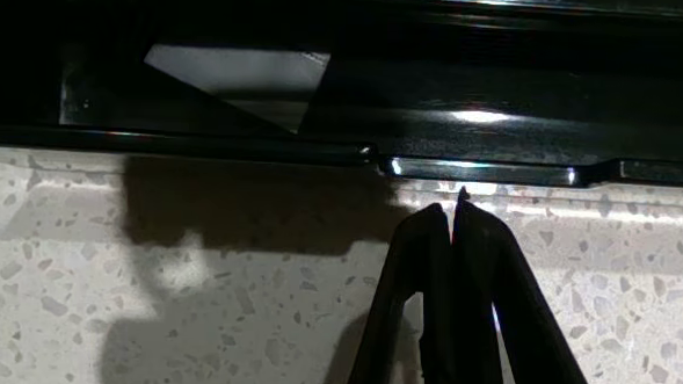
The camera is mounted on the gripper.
> How far does the spot at pixel column 560, row 258 lie from the point of view of this shot? Roughly is fine. Answer in a sentence.
That's 19 centimetres.
> Determine whether the spot at pixel column 30, row 267 is located at a distance greater than 10 centimetres from the camera. Write 1 for yes and 0 for no.
1
> camera to the spot at pixel column 662, row 154 distance pls
Roughly is fine. Tell me briefly.
Around 18 centimetres.
> What is the depth value of the spot at pixel column 231, row 343? Roughly is fine. Answer in a sentence.
The camera is 19 centimetres from the spot at pixel column 231, row 343.
> In this picture, how far from the camera is the spot at pixel column 456, row 66? Roughly is fine. Answer in a sentence.
I'd estimate 18 centimetres.
> Which one is more distant from the lens: the spot at pixel column 618, row 173 or the spot at pixel column 261, row 353? Answer in a sentence.
The spot at pixel column 261, row 353 sits farther back.
